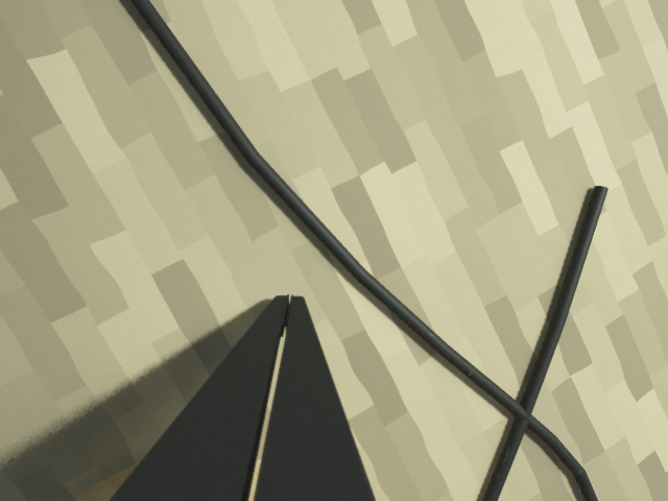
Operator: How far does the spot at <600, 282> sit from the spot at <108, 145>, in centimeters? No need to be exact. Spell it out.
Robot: Nineteen centimetres.
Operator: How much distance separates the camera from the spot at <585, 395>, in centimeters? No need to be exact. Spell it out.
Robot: Fifteen centimetres.
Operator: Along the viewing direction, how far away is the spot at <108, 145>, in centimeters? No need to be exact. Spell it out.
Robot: Twelve centimetres.
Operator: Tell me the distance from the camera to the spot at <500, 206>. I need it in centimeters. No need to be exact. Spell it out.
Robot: Fourteen centimetres.
